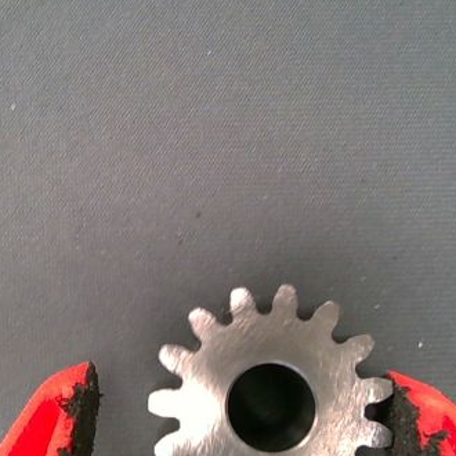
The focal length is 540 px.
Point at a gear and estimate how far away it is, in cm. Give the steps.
Pixel: (271, 455)
Opposite edges: (148, 407), (363, 414)
Size in the image = √((363 − 148)² + (414 − 407)²) = 215 px
Actual size ≈ 3.5 cm
Depth = focal length × actual size / size in the image = 540 × 3.5 / 215 = 8.8 cm
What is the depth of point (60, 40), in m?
0.13
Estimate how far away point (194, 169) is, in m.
0.12
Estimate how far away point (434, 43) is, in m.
0.13
